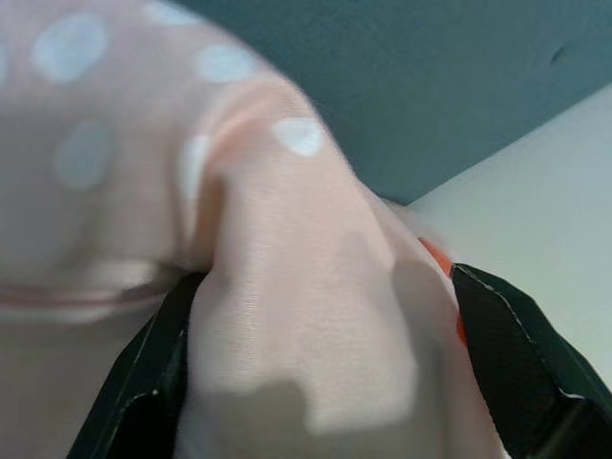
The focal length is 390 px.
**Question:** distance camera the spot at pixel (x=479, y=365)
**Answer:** 9.2 cm

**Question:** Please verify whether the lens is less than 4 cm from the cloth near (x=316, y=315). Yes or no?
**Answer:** no

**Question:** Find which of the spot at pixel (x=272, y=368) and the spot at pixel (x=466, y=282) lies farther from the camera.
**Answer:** the spot at pixel (x=466, y=282)

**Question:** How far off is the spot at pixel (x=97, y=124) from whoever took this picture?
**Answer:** 7.5 cm

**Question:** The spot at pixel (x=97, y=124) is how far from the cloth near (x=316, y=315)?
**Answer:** 5.8 cm

